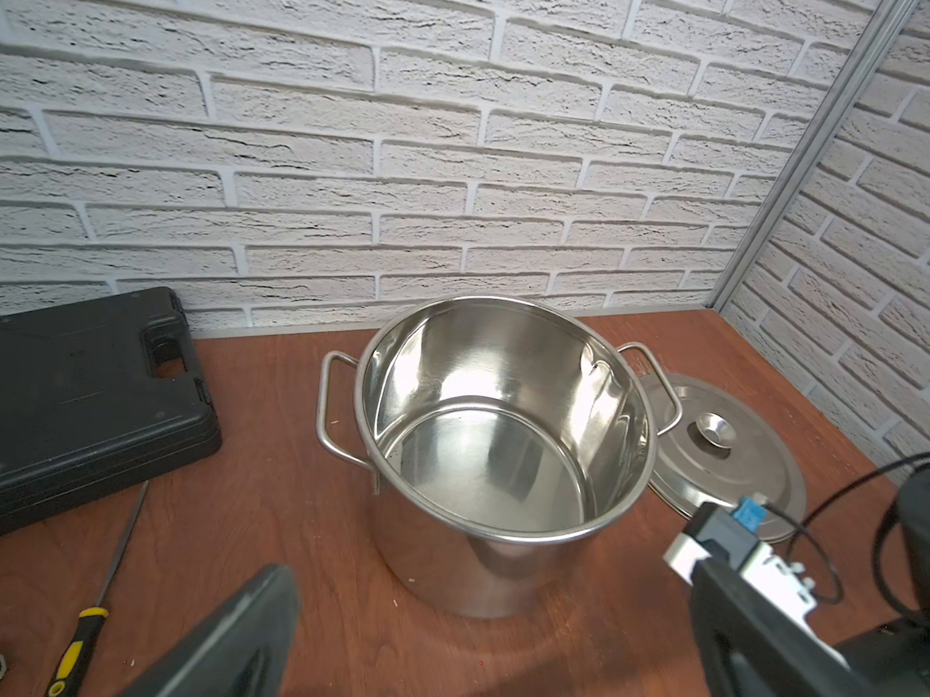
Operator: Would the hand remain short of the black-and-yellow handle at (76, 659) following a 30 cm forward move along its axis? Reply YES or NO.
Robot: NO
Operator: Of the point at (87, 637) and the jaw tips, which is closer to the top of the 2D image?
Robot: The jaw tips
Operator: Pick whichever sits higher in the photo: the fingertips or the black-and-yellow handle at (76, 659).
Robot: The fingertips
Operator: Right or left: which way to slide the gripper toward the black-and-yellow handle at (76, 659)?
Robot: Left
